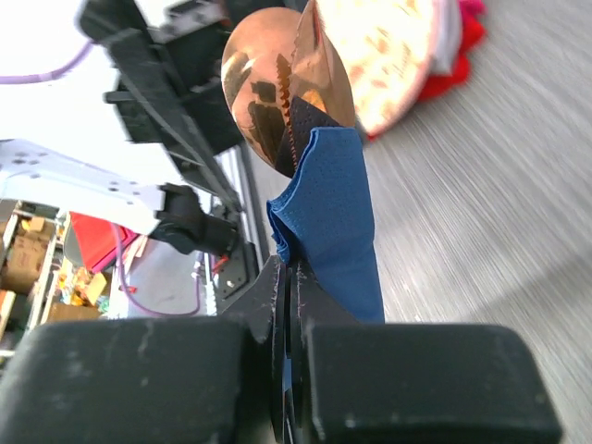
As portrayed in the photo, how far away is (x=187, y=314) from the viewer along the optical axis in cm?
66.7

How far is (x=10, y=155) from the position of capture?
41.4 centimetres

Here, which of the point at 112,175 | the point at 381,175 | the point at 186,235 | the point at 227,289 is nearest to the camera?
the point at 381,175

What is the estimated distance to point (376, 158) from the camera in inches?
17.74

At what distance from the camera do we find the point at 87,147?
29.43 inches

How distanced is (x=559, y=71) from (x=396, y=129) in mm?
167

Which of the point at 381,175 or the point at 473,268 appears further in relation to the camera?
the point at 381,175

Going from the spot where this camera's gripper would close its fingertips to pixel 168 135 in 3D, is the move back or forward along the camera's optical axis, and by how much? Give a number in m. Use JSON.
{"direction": "forward", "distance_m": 0.100}

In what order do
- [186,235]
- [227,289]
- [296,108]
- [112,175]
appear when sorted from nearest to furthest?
[296,108] < [112,175] < [186,235] < [227,289]

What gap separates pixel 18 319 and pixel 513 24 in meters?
4.472

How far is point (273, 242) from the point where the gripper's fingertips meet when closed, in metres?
0.407

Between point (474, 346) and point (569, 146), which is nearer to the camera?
point (474, 346)

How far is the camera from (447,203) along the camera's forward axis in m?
0.362

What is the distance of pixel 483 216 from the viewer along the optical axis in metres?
0.332

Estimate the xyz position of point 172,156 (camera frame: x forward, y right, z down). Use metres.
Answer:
(0.257, -0.089, -0.046)

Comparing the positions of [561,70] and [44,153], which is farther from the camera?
[44,153]

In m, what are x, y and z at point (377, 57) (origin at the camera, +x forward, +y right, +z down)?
(0.393, 0.088, -0.179)

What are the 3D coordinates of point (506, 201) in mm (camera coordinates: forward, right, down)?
(322, 187, -18)

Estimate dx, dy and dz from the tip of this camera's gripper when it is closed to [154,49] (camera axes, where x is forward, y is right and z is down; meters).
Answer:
(0.083, -0.089, -0.129)

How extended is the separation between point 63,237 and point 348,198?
459.4 centimetres

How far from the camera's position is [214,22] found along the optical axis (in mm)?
240

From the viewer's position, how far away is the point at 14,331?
3.465 meters

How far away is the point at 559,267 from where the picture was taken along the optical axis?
0.278 m

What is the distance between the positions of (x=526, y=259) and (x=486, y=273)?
3.4cm

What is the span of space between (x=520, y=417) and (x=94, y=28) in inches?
13.10

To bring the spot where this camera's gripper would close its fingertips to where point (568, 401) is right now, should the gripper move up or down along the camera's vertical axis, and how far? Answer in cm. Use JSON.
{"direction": "down", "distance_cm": 10.8}

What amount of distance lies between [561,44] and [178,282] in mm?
695
